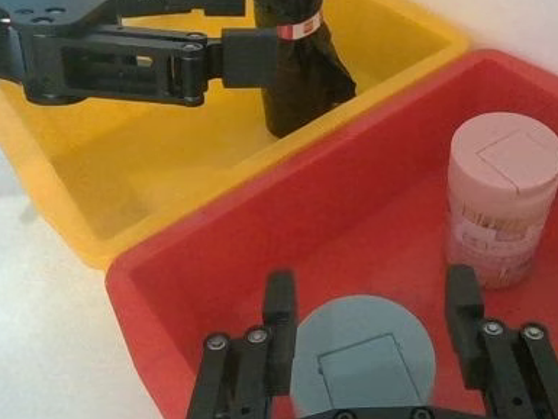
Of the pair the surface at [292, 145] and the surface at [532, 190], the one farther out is the surface at [292, 145].
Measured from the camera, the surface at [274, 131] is 37.5 centimetres away.
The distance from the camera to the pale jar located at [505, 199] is 23.1 centimetres.
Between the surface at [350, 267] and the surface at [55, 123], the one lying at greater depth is the surface at [55, 123].
